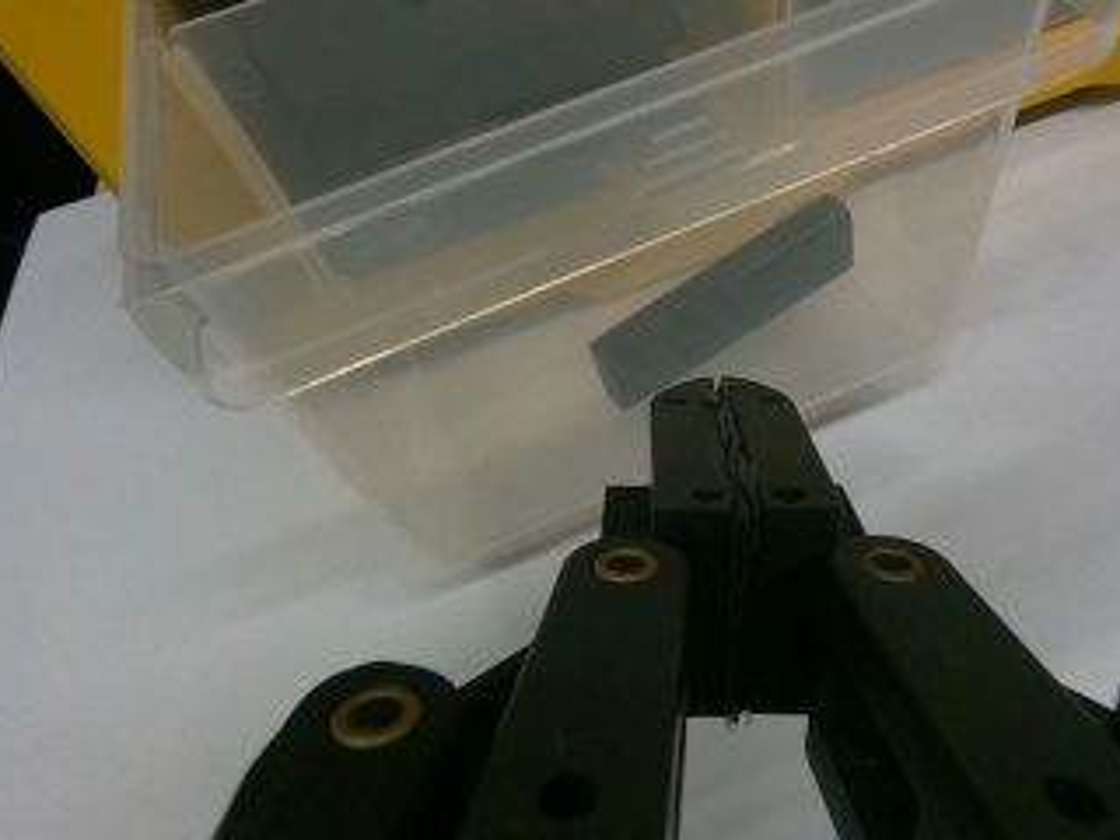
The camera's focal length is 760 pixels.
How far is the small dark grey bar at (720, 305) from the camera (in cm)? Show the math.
Physical span ≈ 4.8 cm
Edges: (604, 379), (853, 222)
Span in the image = √((853 - 604)² + (379 - 222)²) = 294 px
Depth = focal length · physical span / span in the image = 760 · 4.8 / 294 = 12.4 cm
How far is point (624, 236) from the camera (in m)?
0.096
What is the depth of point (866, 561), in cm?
7.5
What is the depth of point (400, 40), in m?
0.152
